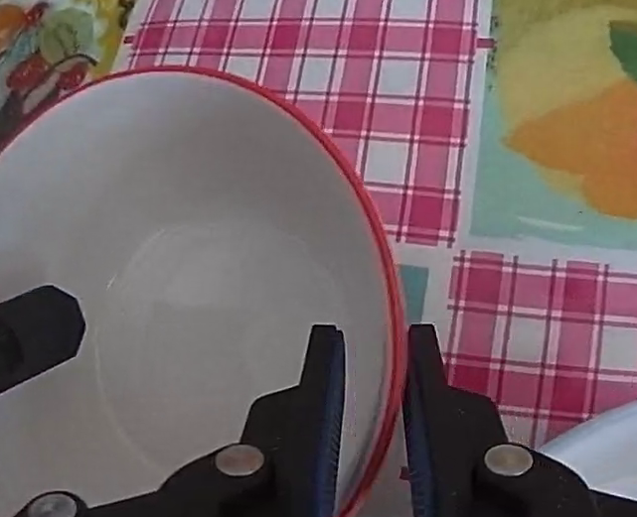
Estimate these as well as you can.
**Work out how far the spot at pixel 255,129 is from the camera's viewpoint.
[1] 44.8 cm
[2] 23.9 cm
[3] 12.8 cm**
3

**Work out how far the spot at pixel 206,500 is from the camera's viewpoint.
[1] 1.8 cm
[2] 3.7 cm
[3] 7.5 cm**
3

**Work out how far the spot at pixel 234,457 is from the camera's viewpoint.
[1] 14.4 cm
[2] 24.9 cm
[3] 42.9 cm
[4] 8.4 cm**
4

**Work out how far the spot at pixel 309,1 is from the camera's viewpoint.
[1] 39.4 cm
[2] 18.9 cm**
2

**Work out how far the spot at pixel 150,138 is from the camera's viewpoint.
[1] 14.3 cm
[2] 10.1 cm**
1

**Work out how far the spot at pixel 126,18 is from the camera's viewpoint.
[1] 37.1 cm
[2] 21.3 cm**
2

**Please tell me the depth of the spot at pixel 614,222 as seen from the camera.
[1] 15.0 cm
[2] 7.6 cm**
1

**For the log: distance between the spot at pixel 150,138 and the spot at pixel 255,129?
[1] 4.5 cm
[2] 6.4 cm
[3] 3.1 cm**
3

